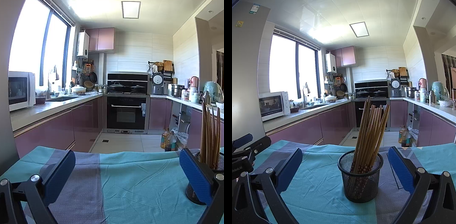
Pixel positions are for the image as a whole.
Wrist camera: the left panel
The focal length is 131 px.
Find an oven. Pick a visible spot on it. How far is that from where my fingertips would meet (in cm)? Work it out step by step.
Where the fingertips would meet: at (126, 147), depth ≈ 13.1 cm
Oven: at (126, 114), depth ≈ 254.4 cm
Ahead = object depth − fingertip depth = 254.4 − 13.1 = 241.3 cm
Right of the fingertips ≈ 0.3 cm
Down from the fingertips ≈ -1.6 cm
Distance = √(ahead² + right² + down²) = √(241.3² + 0.3² + (-1.6)²) = 241.3 cm
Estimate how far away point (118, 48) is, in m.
2.767
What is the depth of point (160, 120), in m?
2.555
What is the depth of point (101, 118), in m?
2.528
